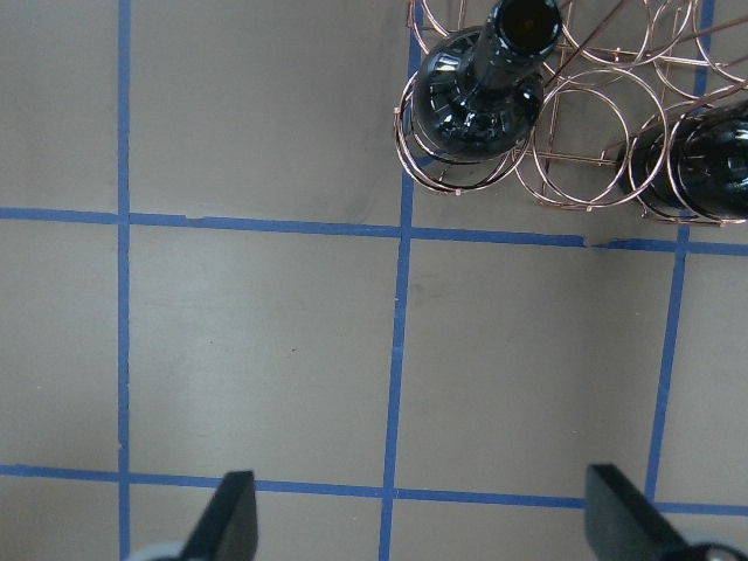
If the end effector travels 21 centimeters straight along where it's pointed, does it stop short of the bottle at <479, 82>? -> no
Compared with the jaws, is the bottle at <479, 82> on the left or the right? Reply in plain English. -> That's right.
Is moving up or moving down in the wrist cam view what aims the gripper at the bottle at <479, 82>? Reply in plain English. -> Up, as the camera sees it.
